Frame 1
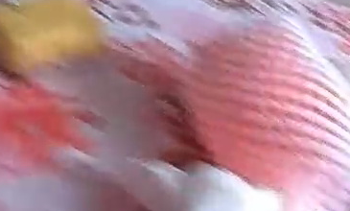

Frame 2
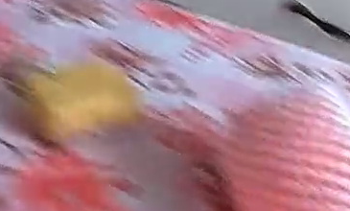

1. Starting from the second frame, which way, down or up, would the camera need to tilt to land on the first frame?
down
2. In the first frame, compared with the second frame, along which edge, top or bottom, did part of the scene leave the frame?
top
